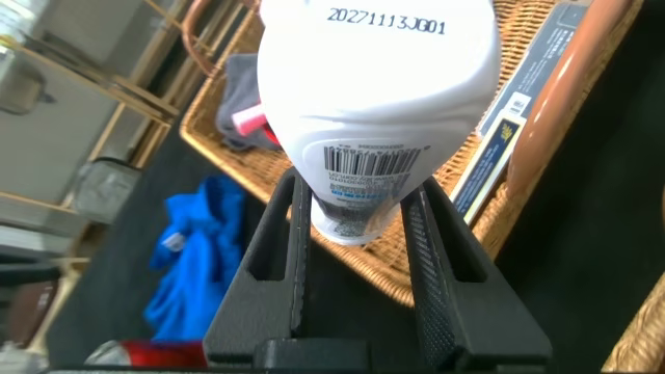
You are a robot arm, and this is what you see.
**Depth to the point at (513, 118), please.**
I'd say 198 mm.

**How far apart, point to point, are the point at (253, 197) and the point at (394, 355)?**
Around 248 mm.

**Where along the depth axis is the point at (591, 20), counting from the camera?**
About 148 mm.

